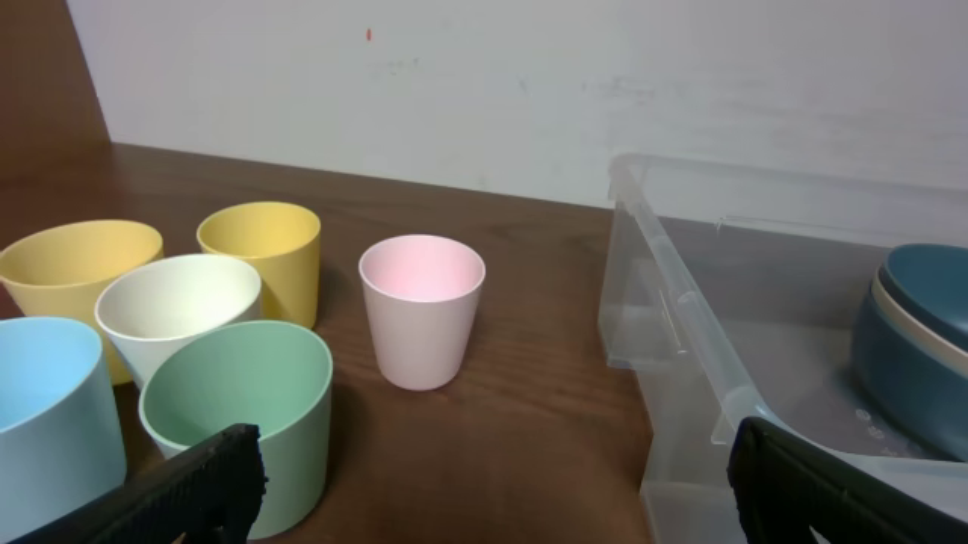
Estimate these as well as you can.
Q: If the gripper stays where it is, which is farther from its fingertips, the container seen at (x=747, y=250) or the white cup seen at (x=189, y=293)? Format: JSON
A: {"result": "container"}
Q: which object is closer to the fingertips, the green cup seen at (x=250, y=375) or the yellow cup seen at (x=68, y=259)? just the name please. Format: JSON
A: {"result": "green cup"}
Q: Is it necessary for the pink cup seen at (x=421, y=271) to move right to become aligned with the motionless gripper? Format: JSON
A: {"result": true}
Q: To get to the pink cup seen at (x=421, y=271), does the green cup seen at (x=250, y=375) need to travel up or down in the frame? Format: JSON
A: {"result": "up"}
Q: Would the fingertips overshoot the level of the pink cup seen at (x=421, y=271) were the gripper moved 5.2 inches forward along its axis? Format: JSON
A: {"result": false}
